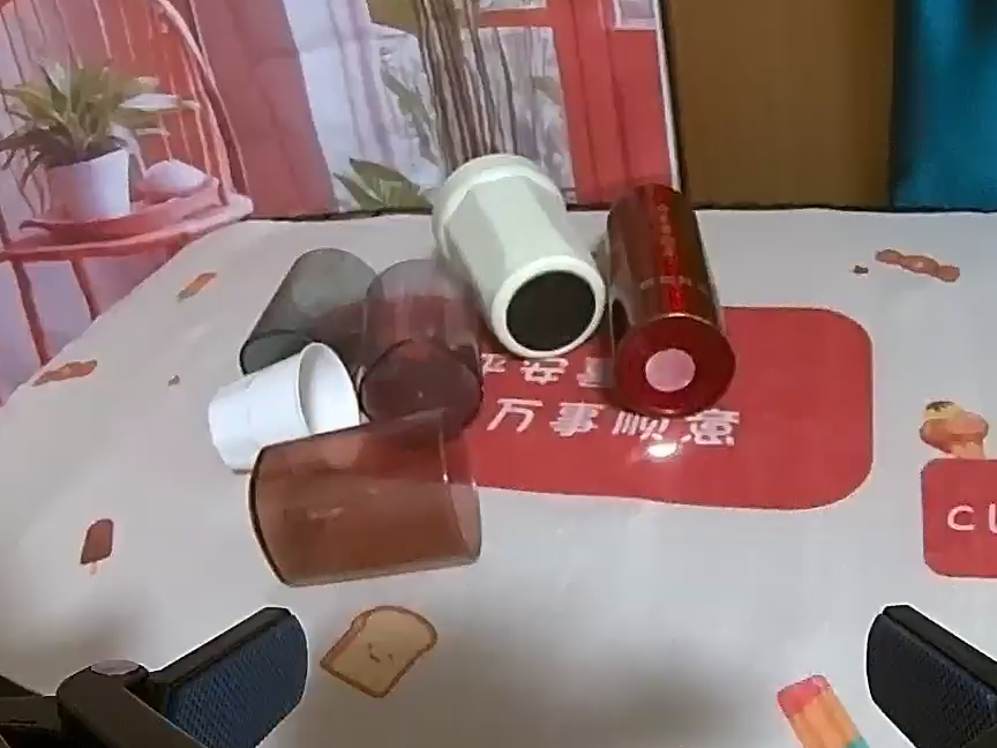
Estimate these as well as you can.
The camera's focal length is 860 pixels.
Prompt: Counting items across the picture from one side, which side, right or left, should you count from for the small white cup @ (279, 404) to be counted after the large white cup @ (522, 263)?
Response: right

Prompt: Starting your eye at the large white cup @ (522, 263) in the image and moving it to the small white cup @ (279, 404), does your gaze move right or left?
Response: left

